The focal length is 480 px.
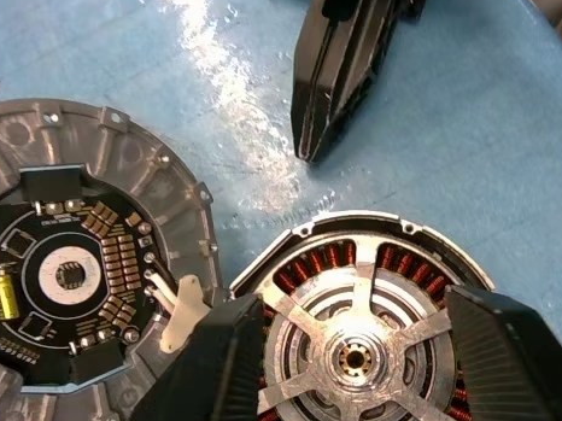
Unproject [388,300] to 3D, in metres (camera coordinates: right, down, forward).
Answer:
(0.033, 0.028, 0.141)

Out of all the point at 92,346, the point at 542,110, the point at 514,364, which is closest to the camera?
the point at 514,364

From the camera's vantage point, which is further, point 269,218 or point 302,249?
point 269,218

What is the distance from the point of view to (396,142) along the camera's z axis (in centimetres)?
19.5

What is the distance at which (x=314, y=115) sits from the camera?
0.184 metres

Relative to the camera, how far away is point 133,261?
14.3 cm

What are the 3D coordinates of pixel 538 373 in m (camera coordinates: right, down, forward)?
(0.038, 0.024, 0.066)

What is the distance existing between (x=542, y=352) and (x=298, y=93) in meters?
0.140

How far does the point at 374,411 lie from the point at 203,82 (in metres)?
0.163

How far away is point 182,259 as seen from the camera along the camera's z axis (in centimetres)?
14.8

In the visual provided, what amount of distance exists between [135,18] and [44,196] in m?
0.148

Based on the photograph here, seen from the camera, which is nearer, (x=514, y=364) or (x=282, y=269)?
(x=514, y=364)

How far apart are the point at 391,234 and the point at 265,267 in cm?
4.2

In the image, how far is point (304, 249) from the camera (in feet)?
0.496

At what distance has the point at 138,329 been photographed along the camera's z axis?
0.463 feet

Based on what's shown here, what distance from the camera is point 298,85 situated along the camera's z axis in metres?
0.187

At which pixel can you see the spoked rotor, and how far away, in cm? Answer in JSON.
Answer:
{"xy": [355, 358], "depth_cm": 13.5}

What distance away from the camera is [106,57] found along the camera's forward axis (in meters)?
0.243

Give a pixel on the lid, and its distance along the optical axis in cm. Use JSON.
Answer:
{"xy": [56, 323], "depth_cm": 13.0}
